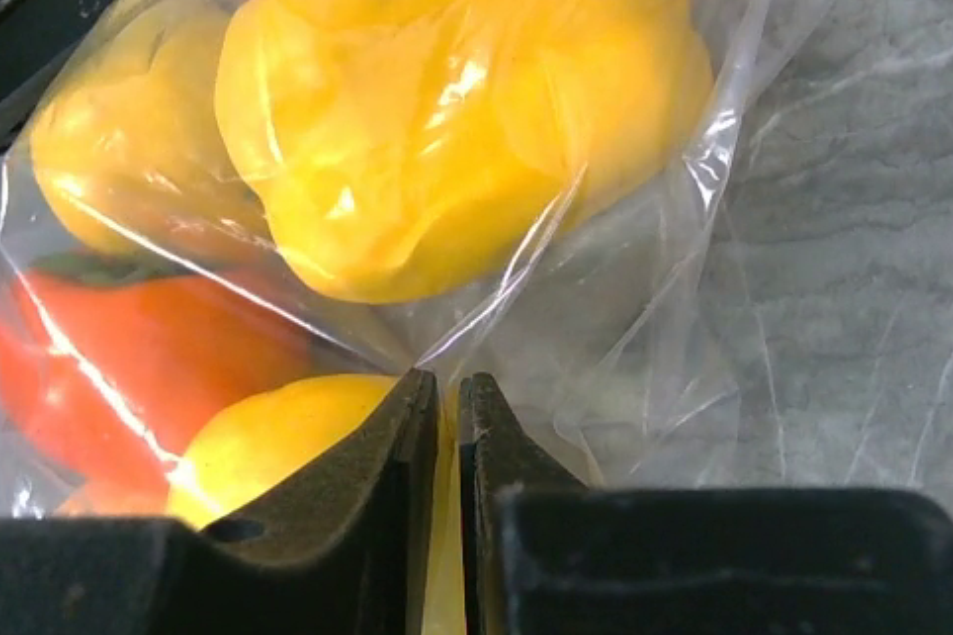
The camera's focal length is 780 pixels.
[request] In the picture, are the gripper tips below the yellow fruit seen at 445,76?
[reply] Yes
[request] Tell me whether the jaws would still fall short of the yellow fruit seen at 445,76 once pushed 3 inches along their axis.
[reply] No
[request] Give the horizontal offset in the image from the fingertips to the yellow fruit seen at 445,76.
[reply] Left 0.1 inches
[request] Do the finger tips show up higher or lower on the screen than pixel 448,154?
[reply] Lower
